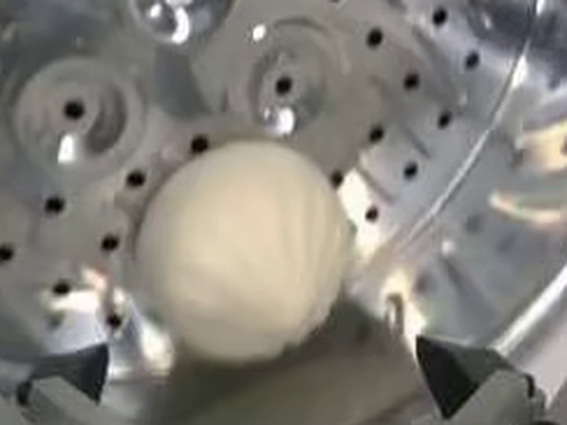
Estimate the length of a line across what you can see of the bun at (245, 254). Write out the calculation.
Actual span ≈ 6.5 cm
Edges: (170, 179), (318, 327)
Span in pixels = √((318 − 170)² + (327 − 179)²) = 209 px
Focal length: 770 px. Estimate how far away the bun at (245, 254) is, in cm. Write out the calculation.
Depth = focal length × actual span ÷ span in pixels = 770 × 6.5 ÷ 209 = 23.9 cm
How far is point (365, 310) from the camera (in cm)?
27.7
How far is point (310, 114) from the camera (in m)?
0.266
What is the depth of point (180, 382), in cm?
25.8
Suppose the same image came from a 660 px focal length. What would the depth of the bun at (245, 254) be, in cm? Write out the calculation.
Depth = focal length × actual span ÷ span in pixels = 660 × 6.5 ÷ 209 = 20.5 cm
